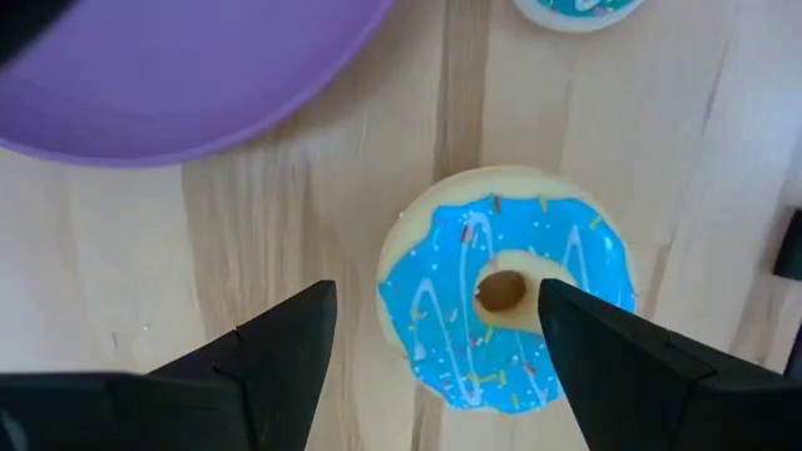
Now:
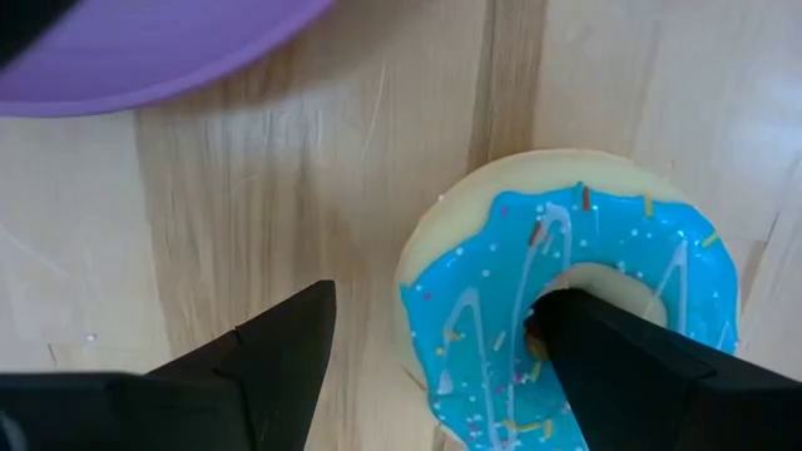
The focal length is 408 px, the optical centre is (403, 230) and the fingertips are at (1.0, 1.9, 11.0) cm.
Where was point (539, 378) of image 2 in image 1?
[491, 340]
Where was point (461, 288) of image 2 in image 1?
[418, 279]
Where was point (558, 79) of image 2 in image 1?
[497, 119]
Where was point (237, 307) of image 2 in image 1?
[257, 304]
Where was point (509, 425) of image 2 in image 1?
[472, 377]
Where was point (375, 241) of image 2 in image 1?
[362, 247]
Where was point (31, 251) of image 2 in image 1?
[102, 261]
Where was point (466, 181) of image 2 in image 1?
[420, 198]
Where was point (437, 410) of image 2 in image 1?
[417, 372]
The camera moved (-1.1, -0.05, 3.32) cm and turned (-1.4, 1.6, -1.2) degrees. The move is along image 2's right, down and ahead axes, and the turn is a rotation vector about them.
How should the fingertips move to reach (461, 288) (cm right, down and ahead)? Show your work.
Same point in image 1: (418, 279)
Lens distortion: small
Without the rotation = (418, 279) rotated by (1.4, -1.6, 1.2) degrees = (406, 269)
Shift in x = 406 - 461 = -55 px
Pixels from centre = 406 - 403 = 3 px
Depth = (focal length × move right - pixels from centre × move ahead) / shift = (408 × (-1.1) - 3 × 3.32) / (-55) = (-448.8 - 9.96) / (-55) = -458.76 / (-55) = 8.3 cm
Right of the camera = (x - centre x) × depth / focal length = (461 - 403) × 8.3 / 408 = 1.2 cm
Down from the camera = (y - centre y) × depth / focal length = (288 - 230) × 8.3 / 408 = 1.2 cm
Offset = (right, down, depth) - fingertips = (1.2, 1.2, 8.3) - (1.0, 1.9, 11.0) = (0.2, -0.7, -2.7) cm
Between the fingers? maybe
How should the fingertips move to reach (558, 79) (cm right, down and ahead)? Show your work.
Same point in image 1: (497, 119)
Lens distortion: small
Without the rotation = (497, 119) rotated by (1.4, -1.6, 1.2) degrees = (488, 111)
Shift in x = 488 - 558 = -70 px
Pixels from centre = 488 - 403 = 85 px
Depth = (focal length × move right - pixels from centre × move ahead) / shift = (408 × (-1.1) - 85 × 3.32) / (-70) = (-448.8 - 282.2) / (-70) = -731 / (-70) = 10.4 cm
Right of the camera = (x - centre x) × depth / focal length = (558 - 403) × 10.4 / 408 = 4.0 cm
Down from the camera = (y - centre y) × depth / focal length = (79 - 230) × 10.4 / 408 = -3.8 cm
Offset = (right, down, depth) - fingertips = (4.0, -3.8, 10.4) - (1.0, 1.9, 11.0) = (3.0, -5.7, -0.6) cm
Between the fingers? no
